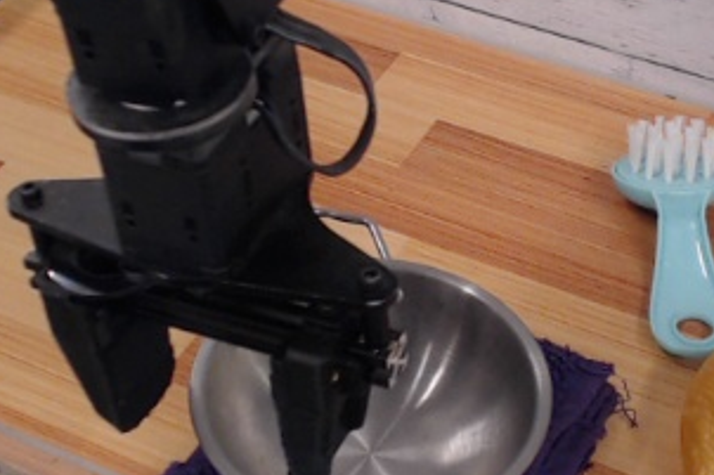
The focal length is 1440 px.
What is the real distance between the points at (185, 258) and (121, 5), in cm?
6.5
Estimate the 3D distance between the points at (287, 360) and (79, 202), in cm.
6.8
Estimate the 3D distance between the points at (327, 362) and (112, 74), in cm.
8.1
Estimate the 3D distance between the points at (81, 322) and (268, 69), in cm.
8.2
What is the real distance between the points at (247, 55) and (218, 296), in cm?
6.5
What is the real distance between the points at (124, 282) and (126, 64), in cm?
7.6
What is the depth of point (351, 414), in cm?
37.1
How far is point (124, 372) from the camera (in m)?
0.374
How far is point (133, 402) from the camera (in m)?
0.381
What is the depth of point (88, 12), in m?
0.289
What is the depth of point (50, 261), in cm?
35.6
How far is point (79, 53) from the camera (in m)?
0.297
